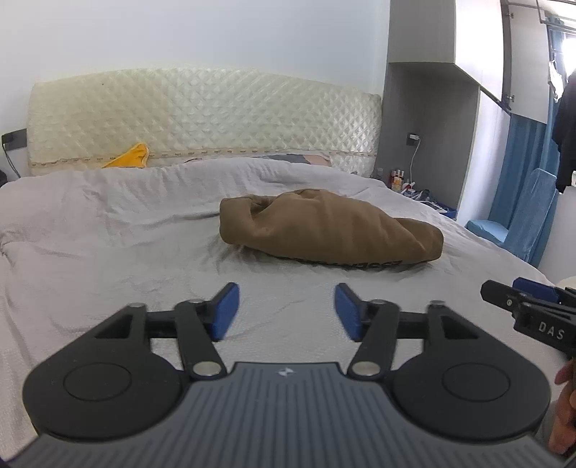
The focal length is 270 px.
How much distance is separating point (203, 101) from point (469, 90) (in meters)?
1.48

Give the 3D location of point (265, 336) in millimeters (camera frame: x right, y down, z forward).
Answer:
(-37, 160, 388)

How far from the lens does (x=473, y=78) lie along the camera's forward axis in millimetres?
1087

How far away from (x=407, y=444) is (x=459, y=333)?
2.13 inches

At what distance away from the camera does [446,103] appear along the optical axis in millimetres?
1350

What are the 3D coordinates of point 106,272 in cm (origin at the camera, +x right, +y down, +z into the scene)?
(-38.7, 8.7, 47.1)

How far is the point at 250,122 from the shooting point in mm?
1168

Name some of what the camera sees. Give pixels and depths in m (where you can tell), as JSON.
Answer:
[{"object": "yellow cloth", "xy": [130, 158], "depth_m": 0.916}, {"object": "brown garment", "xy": [331, 230], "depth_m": 0.606}, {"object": "grey cabinet niche", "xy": [425, 126], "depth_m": 1.537}, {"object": "quilted cream headboard", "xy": [202, 119], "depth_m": 1.071}, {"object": "pillow", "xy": [299, 158]}, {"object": "grey bedsheet", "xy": [108, 230], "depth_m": 0.625}]

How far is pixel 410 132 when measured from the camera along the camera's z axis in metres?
1.60

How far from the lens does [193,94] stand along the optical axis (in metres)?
1.02

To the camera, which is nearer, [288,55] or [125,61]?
[125,61]

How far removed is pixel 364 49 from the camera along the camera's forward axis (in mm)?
1331

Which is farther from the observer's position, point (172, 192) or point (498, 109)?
point (498, 109)

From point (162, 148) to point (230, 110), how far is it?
0.34 meters

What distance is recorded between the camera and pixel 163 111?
38.84 inches

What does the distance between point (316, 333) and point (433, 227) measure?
45.1 cm

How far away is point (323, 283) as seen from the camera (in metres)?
0.53

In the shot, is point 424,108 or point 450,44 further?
point 424,108
